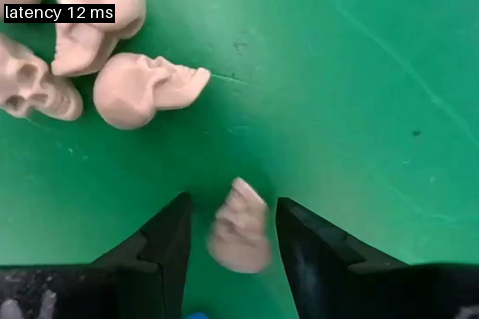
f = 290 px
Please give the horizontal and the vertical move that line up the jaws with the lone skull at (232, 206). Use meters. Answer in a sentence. Shift 0.001 m left and 0.003 m up.
